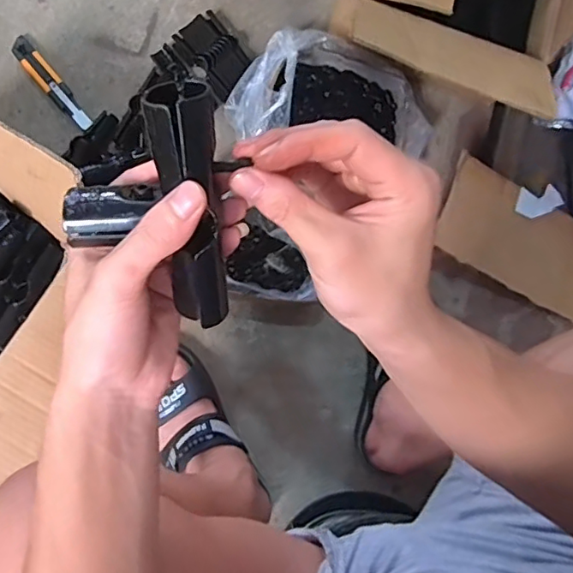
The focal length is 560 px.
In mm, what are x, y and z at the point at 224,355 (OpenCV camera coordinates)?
(-92, 90, 795)

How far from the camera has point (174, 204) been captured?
25.2cm

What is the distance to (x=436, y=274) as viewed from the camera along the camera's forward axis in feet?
2.897

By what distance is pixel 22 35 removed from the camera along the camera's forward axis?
0.762 m

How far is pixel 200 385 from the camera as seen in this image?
0.764 metres

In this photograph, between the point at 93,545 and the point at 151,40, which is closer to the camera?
the point at 93,545

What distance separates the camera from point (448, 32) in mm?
711

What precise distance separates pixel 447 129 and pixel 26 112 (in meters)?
0.647

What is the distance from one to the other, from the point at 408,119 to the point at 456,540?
513mm

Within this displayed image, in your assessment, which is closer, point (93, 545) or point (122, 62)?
point (93, 545)

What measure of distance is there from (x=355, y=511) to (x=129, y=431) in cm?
57.4

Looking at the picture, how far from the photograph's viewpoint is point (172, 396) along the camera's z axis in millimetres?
729

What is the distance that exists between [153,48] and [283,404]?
55.9 cm

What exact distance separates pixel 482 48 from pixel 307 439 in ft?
1.833

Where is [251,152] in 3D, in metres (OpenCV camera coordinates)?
(-0.018, -0.067, 0.270)

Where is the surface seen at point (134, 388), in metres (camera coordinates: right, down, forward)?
(-0.083, 0.053, 0.300)

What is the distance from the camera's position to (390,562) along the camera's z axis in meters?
0.545

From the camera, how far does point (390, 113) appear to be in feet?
2.679

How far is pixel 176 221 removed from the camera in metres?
0.253

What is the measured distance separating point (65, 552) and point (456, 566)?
36.4cm
